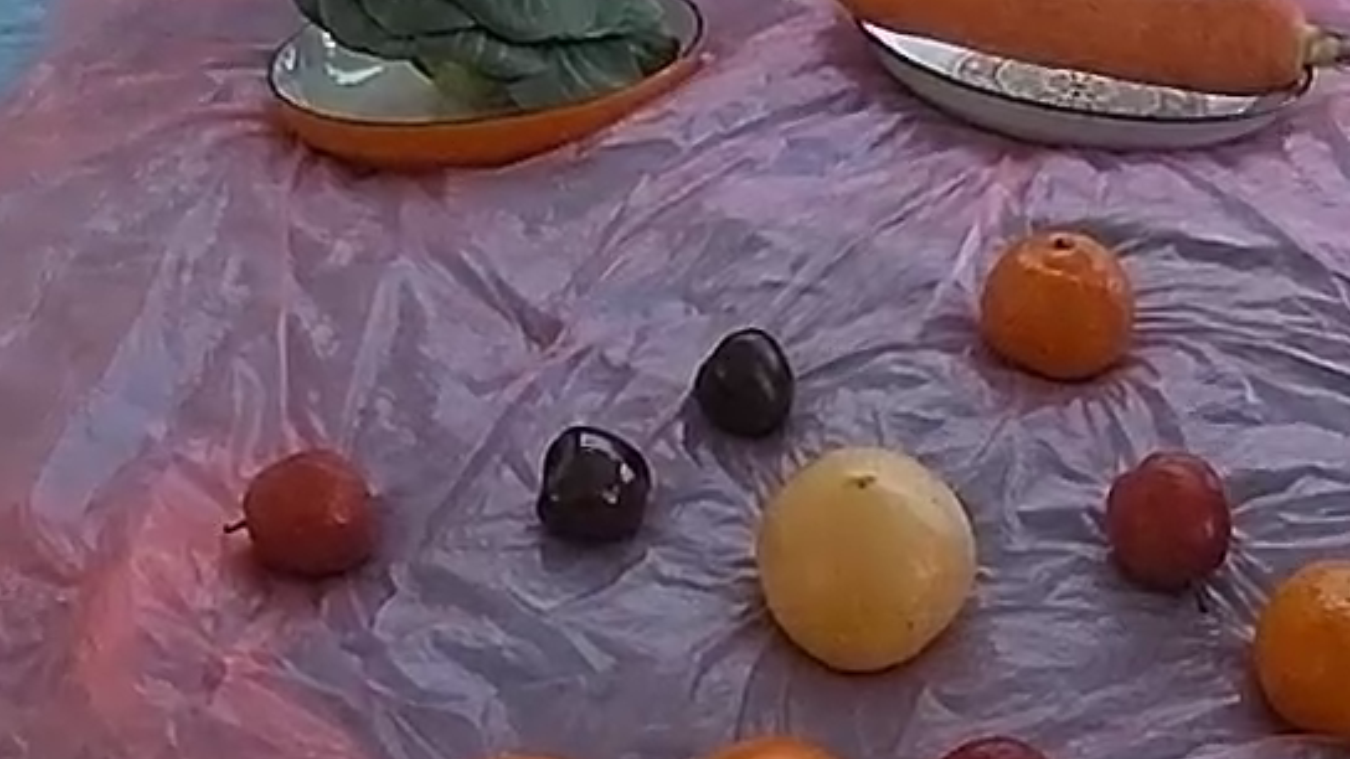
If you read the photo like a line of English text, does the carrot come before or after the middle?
after

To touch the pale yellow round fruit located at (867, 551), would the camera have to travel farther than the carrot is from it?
no

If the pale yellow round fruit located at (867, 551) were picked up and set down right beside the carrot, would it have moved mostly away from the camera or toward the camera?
away from the camera

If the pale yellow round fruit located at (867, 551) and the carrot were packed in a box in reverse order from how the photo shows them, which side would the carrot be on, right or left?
left

